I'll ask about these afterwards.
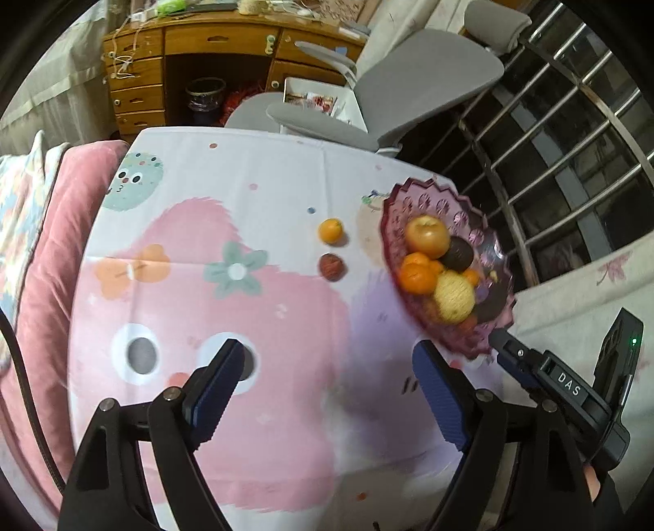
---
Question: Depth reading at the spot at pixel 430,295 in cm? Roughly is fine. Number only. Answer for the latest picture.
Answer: 28

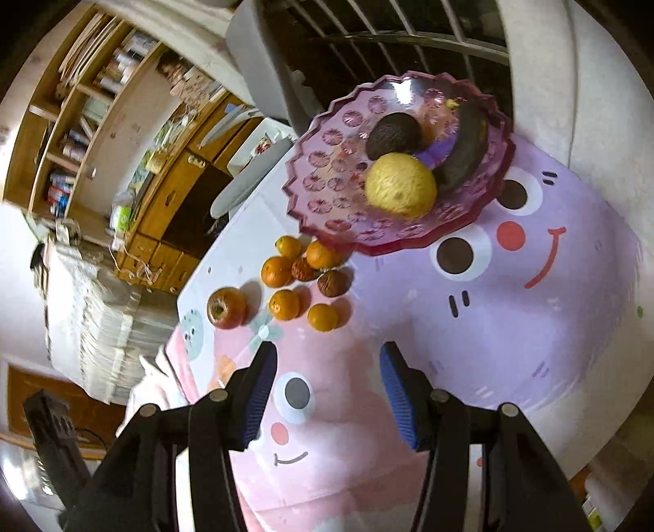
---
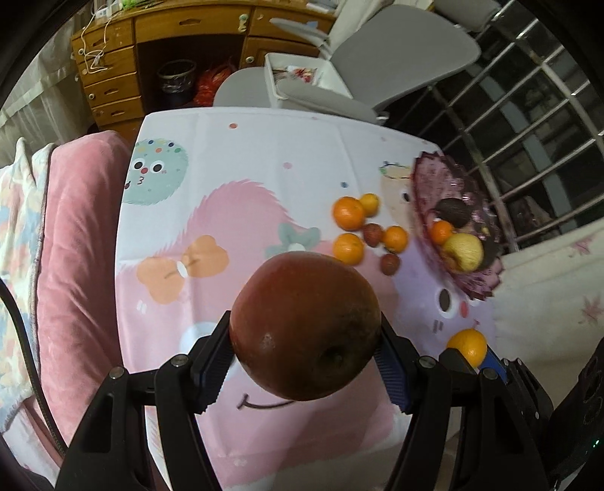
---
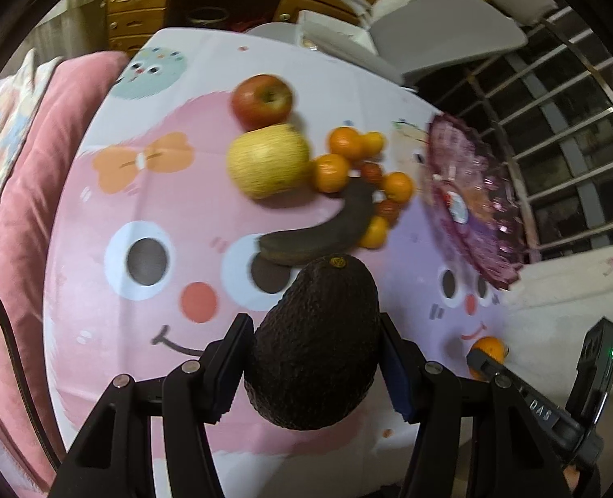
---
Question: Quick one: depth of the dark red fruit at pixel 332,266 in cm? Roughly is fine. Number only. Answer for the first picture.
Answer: 30

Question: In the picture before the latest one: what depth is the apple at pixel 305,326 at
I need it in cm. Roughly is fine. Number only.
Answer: 7

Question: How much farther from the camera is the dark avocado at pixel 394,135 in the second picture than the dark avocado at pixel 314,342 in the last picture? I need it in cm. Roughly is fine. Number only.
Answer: 17

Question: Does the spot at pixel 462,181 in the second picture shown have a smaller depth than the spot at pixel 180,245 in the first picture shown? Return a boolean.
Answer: true

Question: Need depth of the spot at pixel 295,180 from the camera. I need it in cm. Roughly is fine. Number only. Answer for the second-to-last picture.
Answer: 32

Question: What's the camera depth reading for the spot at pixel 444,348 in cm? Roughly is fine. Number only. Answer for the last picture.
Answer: 28

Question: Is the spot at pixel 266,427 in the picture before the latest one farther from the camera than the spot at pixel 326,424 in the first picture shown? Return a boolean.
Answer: false

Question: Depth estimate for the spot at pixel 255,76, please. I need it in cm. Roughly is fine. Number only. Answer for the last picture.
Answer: 20

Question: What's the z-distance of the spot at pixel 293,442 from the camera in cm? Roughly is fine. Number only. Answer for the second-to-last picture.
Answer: 22

